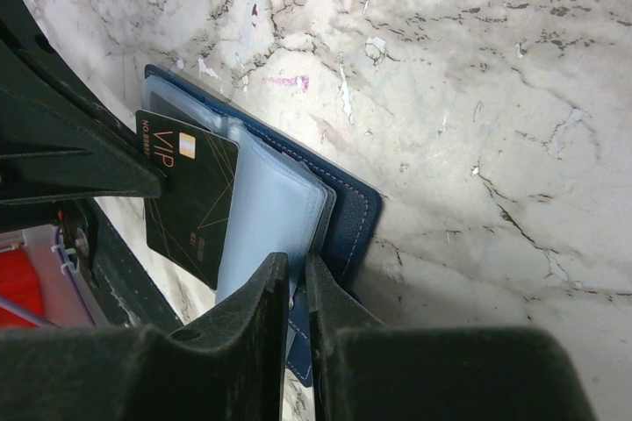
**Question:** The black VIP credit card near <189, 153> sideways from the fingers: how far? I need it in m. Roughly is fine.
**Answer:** 0.05 m left

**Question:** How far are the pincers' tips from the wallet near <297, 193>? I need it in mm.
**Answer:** 28 mm

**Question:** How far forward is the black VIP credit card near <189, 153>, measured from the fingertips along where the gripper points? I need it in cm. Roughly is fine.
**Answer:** 5 cm

